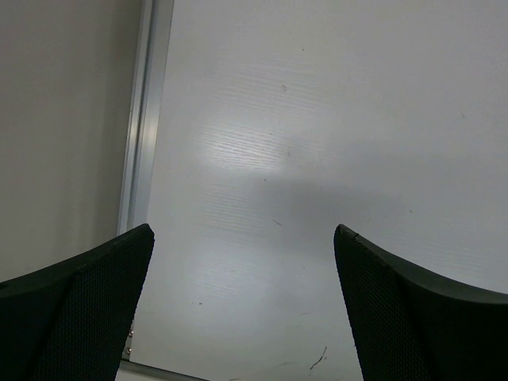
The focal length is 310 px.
Point to the grey metal rail, then give the depth in mm. Write "missing" for anything that's not in the picture.
=> <147, 119>, 420 millimetres
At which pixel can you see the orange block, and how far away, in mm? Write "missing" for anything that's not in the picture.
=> missing
